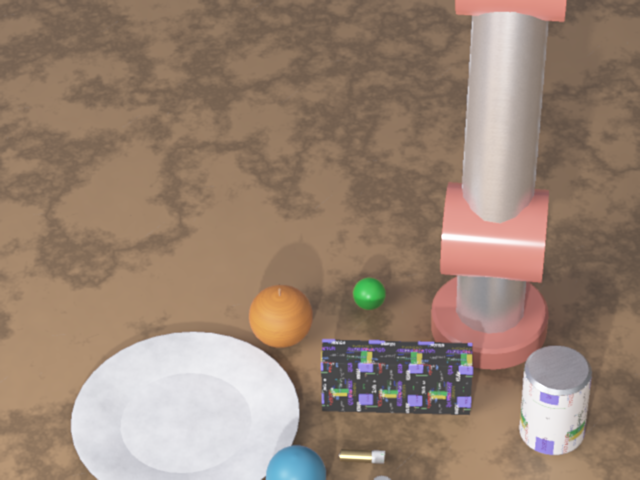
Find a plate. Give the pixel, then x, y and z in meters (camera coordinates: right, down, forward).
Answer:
[185,411], at (-0.157, 0.200, 2.118)

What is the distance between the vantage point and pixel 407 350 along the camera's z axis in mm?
2073

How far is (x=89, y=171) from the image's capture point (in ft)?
7.982

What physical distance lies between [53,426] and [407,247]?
1.676 ft

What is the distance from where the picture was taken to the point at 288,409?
82.83 inches

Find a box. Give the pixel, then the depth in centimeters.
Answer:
(396, 377), 207.1 centimeters

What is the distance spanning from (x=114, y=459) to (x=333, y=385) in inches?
10.34

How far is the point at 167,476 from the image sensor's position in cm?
204.6

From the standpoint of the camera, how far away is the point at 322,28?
2.650 meters

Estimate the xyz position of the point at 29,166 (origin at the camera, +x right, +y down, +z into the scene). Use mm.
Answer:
(-390, -99, 2443)

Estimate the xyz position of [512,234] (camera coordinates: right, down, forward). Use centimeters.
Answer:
(21.6, -0.6, 204.3)

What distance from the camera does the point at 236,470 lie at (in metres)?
2.045

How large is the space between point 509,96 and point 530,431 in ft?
1.252

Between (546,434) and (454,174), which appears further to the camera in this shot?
(454,174)

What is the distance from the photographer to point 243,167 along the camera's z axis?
7.980 feet

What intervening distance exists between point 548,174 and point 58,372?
27.68 inches

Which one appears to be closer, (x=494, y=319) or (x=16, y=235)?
(x=494, y=319)

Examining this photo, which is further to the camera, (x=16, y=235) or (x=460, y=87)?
(x=460, y=87)

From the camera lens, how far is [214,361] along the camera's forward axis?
2167 mm
